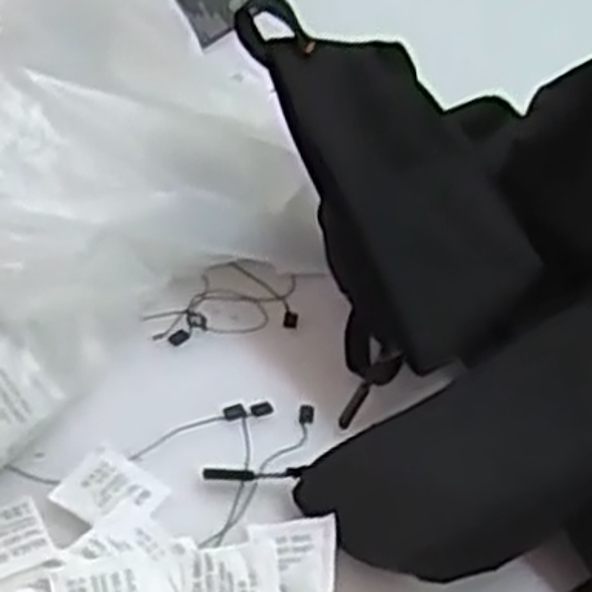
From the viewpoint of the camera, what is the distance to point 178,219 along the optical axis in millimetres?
549

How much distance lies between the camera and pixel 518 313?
0.549 meters

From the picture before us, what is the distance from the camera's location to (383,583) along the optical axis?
0.469 metres

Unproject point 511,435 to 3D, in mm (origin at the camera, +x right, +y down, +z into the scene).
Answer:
(90, 59, 471)

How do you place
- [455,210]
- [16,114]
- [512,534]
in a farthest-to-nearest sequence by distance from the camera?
[455,210] → [16,114] → [512,534]

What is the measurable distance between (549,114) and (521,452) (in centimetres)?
21.0

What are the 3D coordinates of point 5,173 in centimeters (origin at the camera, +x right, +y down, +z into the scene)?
(-13.1, -5.5, 49.0)

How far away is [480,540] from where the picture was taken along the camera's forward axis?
448 millimetres

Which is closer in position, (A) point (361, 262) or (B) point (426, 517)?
(B) point (426, 517)

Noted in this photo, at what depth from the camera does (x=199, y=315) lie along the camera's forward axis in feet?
1.957

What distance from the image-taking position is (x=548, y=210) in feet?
1.817

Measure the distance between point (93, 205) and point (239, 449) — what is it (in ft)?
0.448

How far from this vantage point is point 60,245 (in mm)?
492

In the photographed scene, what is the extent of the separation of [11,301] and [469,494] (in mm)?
223

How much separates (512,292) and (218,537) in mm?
191

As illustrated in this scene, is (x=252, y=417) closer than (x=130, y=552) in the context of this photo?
No

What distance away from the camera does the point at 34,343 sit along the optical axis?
1.722 feet

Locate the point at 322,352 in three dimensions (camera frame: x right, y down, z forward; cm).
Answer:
(1.4, 3.0, 58.0)

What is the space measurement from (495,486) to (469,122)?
29.2 centimetres

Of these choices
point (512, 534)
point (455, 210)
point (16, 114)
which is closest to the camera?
point (512, 534)

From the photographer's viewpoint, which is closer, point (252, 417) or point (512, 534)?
point (512, 534)

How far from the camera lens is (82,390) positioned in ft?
1.773

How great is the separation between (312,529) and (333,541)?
0.011 m
